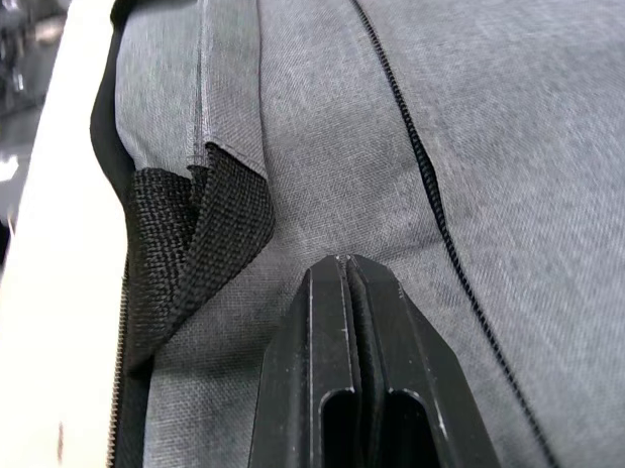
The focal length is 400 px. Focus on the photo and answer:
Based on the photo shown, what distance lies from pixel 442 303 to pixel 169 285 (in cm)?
5.9

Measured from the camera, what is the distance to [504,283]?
8.6 cm

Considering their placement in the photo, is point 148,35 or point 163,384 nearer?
point 163,384

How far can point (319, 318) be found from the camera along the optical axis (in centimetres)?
6.9

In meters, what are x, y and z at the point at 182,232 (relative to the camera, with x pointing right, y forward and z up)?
(-0.028, 0.084, 0.000)

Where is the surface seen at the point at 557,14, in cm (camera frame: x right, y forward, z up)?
(6.5, 10.5, 5.8)

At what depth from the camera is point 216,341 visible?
0.276 ft

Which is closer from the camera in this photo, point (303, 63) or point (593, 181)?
point (593, 181)

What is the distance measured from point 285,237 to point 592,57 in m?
0.086

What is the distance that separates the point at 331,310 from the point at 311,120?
0.196 ft

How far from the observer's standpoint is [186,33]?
13.1 centimetres

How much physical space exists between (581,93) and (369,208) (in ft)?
0.184

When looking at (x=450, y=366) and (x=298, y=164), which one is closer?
(x=450, y=366)

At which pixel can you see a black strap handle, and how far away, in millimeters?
(183, 240), 83 millimeters

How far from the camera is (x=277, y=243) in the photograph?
10.1 centimetres

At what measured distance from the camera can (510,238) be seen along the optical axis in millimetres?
88

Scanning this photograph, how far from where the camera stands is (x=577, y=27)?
10.0 centimetres

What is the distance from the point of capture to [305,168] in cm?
10.7
